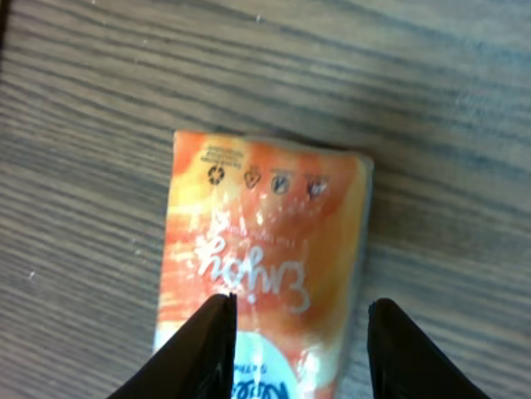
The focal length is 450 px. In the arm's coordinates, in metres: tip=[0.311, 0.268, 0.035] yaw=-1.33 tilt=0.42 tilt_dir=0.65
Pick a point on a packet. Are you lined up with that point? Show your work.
Packet: pixel (268, 196)
Going straight down, the gripper lands at: (314, 298)
Offset right in the picture: about -0.011 m
Offset up in the picture: about 0.024 m
Picture right, in the arm's axes = (cos(yaw), sin(yaw)) = (cos(-1.33), sin(-1.33)) = (0.238, -0.971)
Picture up, in the arm's axes = (-sin(yaw), cos(yaw)) = (0.971, 0.238)
Move = offset right * picture right + offset up * picture up = -0.011 * (0.238, -0.971) + 0.024 * (0.971, 0.238) = (0.021, 0.016) m
Target = tip + move = (0.311, 0.268) + (0.021, 0.016) = (0.332, 0.284) m
Length of the move = sqrt(0.021^2 + 0.016^2) = 0.026 m
Lined up (within 0.02 m)? 0.026 >= 0.02, so no
